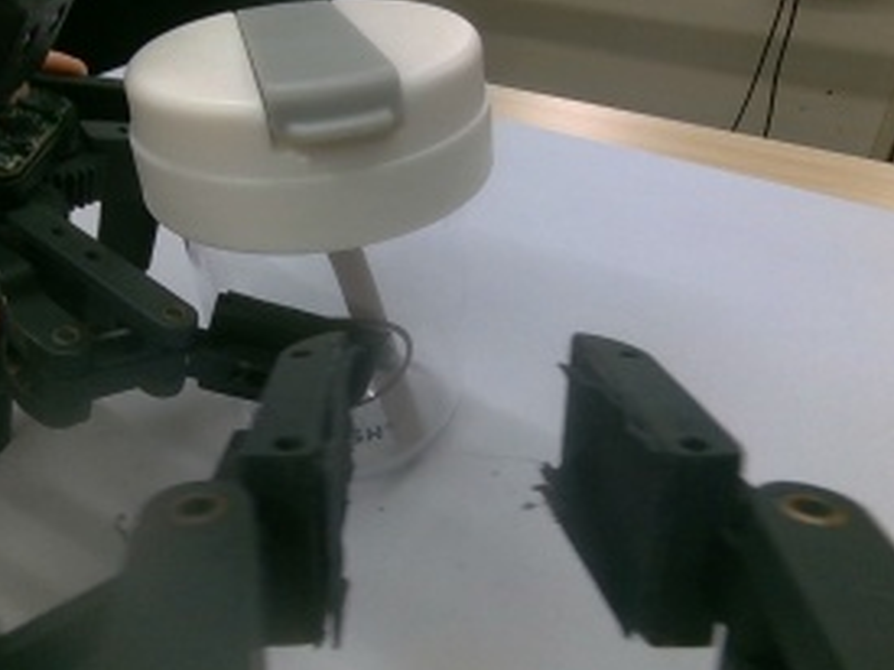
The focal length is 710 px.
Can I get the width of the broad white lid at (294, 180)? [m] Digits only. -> 0.072
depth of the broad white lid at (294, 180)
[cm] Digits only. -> 13.2
